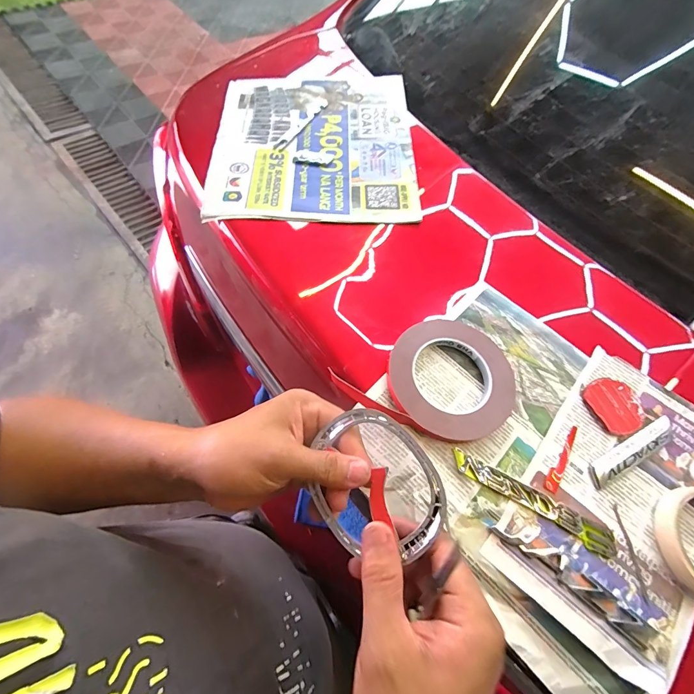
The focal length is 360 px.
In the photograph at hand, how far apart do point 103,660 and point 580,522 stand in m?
0.35

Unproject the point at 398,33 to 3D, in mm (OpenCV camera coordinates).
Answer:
(91, -548, 625)

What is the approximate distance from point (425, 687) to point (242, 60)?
828 mm

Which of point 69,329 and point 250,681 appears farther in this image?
point 69,329

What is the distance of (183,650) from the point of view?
239 mm

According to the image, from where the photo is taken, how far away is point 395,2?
104.8 centimetres

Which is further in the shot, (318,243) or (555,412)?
(318,243)

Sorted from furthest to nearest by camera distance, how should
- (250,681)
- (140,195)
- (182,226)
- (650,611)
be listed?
1. (140,195)
2. (182,226)
3. (650,611)
4. (250,681)

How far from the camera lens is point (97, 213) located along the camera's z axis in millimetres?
2081

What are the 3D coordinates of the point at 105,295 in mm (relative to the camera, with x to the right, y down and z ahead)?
(-1135, -241, 1693)

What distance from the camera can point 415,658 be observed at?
0.602 ft

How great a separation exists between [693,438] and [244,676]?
45.4cm

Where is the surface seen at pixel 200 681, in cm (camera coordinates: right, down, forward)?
(-9.4, 21.6, 23.3)

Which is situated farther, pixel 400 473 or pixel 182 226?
pixel 182 226

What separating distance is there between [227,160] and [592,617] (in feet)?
2.06

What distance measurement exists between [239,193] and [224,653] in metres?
0.47

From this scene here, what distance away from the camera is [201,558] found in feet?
0.99

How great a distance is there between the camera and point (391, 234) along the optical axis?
1.480 feet

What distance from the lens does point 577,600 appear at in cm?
28.7

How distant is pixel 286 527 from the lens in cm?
70.7

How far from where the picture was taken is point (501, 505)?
0.31m

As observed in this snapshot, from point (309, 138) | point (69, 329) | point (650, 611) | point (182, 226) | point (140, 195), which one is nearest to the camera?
point (650, 611)

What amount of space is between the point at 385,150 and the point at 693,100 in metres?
0.39
